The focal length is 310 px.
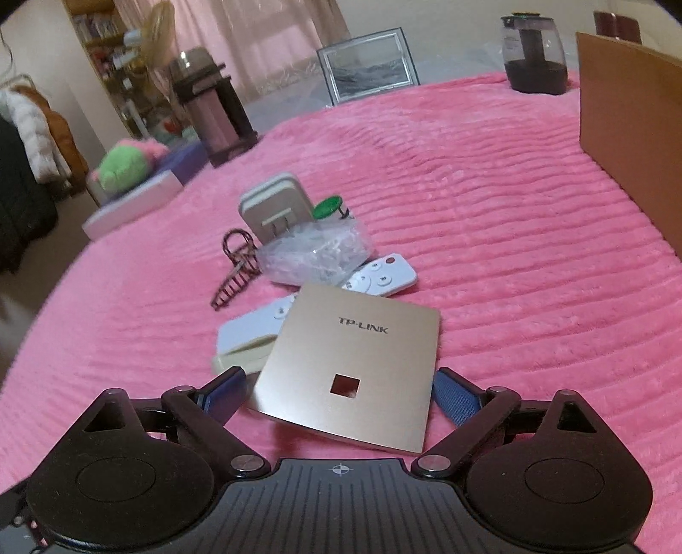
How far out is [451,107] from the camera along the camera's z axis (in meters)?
0.414

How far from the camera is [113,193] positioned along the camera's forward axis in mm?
656

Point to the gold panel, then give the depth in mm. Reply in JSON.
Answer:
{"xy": [353, 367], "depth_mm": 140}

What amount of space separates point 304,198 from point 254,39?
6.684ft

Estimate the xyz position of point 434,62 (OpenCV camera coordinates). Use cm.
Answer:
(32.6, -78.5, 83.6)

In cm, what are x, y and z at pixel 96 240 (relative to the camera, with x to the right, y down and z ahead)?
(-66.5, -14.8, 68.8)

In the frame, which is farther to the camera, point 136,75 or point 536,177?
point 136,75

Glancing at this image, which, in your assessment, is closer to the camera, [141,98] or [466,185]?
[466,185]

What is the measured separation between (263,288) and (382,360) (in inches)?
6.26

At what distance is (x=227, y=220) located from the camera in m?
0.398

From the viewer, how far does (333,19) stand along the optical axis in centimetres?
135.0

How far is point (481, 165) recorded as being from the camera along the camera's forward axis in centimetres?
27.8

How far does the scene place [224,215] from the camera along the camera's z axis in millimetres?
418

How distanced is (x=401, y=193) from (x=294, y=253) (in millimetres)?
125

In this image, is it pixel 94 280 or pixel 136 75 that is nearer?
pixel 94 280

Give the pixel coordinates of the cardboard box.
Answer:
(631, 124)

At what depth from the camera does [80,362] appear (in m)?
0.307

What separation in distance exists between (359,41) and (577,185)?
65.9 cm

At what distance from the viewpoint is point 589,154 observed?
8.83 inches
